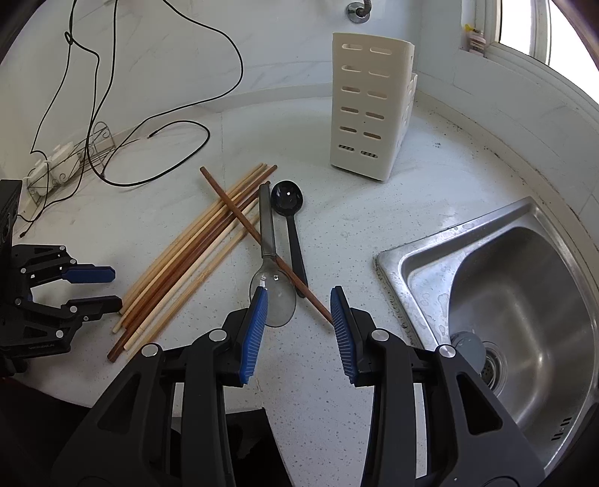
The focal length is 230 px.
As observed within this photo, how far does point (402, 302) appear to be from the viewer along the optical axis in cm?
16.0

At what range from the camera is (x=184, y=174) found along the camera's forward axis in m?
0.297

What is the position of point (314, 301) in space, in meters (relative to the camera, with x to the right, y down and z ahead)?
(0.012, 0.047, 0.164)

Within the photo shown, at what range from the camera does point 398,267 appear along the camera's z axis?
0.180 metres

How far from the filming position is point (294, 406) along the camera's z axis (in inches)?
4.73

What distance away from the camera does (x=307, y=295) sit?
0.544 feet

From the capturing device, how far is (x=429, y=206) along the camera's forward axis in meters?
0.237

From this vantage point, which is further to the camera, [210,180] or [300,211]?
[210,180]

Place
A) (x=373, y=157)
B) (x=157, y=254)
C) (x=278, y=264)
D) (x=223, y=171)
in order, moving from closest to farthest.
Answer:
(x=278, y=264)
(x=157, y=254)
(x=373, y=157)
(x=223, y=171)

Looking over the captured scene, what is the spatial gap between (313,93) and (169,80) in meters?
0.357

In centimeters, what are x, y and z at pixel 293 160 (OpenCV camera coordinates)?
(-0.6, -10.4, 30.1)

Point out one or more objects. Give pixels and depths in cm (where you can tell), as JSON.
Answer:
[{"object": "cream slotted utensil holder", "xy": [367, 105], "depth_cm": 20.0}, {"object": "metal spoon", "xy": [267, 224], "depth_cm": 20.8}, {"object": "wire rack", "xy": [75, 157]}, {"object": "black cable", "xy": [168, 124]}, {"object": "steel sink", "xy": [524, 299]}, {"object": "black spoon", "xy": [287, 198], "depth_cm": 23.1}]

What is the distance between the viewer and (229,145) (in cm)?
34.4

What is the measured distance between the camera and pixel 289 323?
0.525 ft

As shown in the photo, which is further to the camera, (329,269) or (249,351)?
(329,269)

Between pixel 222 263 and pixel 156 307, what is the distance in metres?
0.073

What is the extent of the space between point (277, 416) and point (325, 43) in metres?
0.659

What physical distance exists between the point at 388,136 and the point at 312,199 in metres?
0.108
